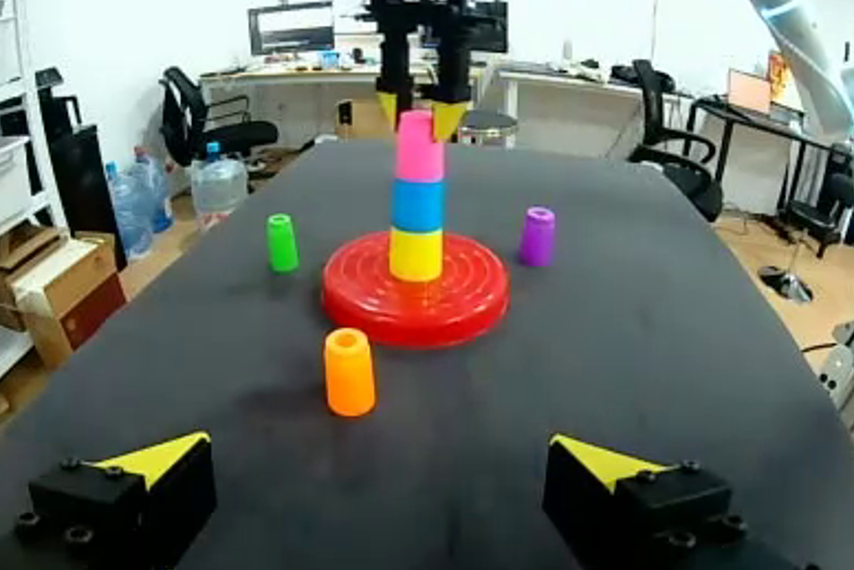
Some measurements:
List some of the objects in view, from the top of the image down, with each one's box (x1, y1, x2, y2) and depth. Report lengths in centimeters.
black office chair: [161, 66, 280, 167]; 242.4 cm
plastic water jug: [191, 143, 249, 231]; 213.4 cm
red round plate: [324, 233, 508, 348]; 38.1 cm
cardboard box: [13, 235, 125, 368]; 122.4 cm
orange cup: [324, 328, 376, 416]; 29.2 cm

